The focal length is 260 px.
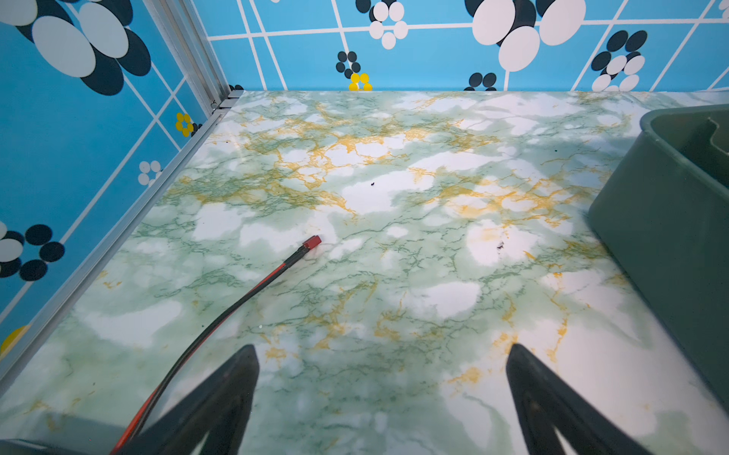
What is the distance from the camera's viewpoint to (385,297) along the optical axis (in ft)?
0.607

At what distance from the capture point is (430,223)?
22.6 cm

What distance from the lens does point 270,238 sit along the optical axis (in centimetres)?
22.0

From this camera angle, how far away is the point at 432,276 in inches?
7.63

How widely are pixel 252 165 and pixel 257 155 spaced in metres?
0.015

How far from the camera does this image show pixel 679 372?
151 mm

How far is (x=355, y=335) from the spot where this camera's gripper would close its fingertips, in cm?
8.2

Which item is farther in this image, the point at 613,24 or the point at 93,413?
the point at 613,24

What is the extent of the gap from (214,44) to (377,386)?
48.1 cm

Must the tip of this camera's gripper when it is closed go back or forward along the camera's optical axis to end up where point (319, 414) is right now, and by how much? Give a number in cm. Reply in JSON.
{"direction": "forward", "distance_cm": 5.0}

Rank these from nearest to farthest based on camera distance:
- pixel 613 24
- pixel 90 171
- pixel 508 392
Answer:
1. pixel 508 392
2. pixel 90 171
3. pixel 613 24

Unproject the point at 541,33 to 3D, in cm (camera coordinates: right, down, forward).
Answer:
(23.0, -23.6, 36.4)

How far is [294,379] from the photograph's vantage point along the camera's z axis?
155 mm

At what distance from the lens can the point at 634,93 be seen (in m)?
0.358

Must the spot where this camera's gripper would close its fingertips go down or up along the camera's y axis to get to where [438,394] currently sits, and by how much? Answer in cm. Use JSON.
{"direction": "down", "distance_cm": 4.9}

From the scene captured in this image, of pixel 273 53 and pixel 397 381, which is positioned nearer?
pixel 397 381

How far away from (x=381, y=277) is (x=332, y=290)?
0.124 feet

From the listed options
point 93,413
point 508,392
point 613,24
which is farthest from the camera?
point 613,24

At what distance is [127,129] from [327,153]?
0.805 feet

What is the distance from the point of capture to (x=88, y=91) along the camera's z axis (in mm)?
268

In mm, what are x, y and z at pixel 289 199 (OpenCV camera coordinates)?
(-88, -10, 248)

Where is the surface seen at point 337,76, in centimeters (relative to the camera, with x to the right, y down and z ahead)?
(-6.9, -20.3, 41.2)

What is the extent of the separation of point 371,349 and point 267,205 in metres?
0.157

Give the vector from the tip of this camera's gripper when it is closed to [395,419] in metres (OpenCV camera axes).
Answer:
(0.009, 0.058, 0.047)

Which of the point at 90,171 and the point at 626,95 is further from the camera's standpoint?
the point at 626,95

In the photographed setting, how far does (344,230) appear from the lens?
0.730 ft

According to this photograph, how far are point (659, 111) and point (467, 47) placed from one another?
0.271 metres
